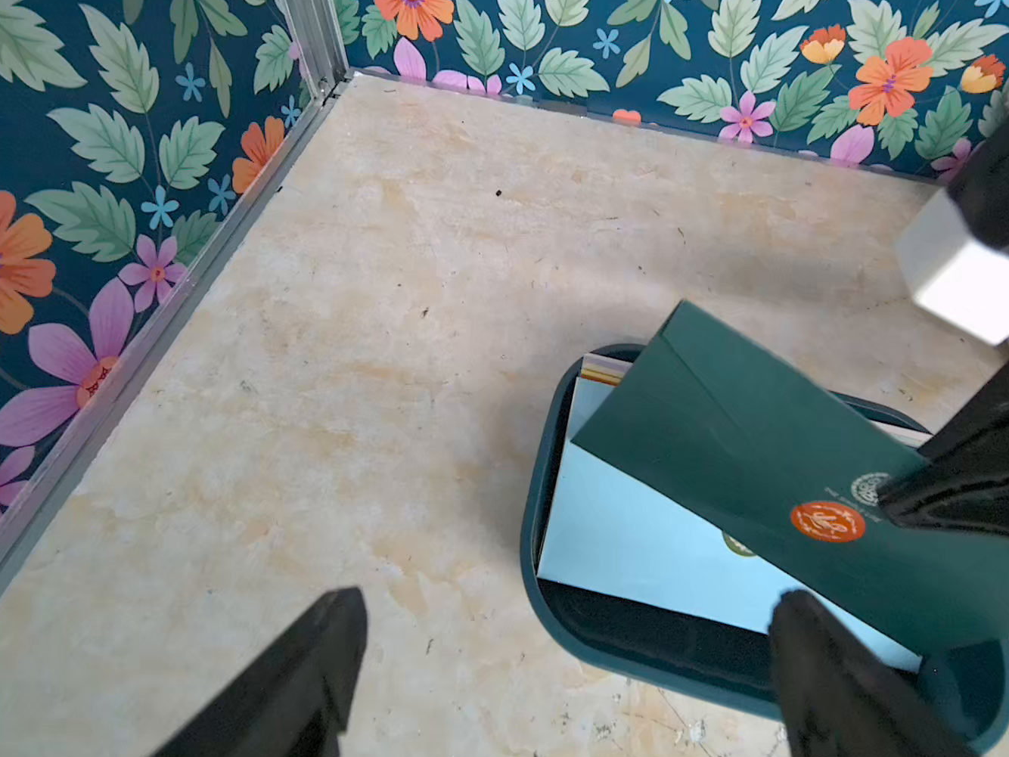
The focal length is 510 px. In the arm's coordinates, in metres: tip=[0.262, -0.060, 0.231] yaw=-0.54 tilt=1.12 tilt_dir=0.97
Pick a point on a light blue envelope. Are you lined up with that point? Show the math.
Light blue envelope: pixel (643, 539)
Spot straight below the gripper: (528, 694)
Offset right in the picture ≈ 0.050 m
Offset up in the picture ≈ 0.056 m
Picture right, in the arm's axes = (cos(yaw), sin(yaw)) = (cos(-0.54), sin(-0.54)) = (0.858, -0.514)
Picture up, in the arm's axes = (-sin(yaw), cos(yaw)) = (0.514, 0.858)
Move = offset right · picture right + offset up · picture up = 0.050 · (0.858, -0.514) + 0.056 · (0.514, 0.858) = (0.072, 0.022) m
Target = tip + move = (0.262, -0.060) + (0.072, 0.022) = (0.334, -0.038) m
Length of the move = √(0.072² + 0.022²) = 0.075 m
Lined up (within 0.02 m)? 0.075 ≥ 0.02, so no
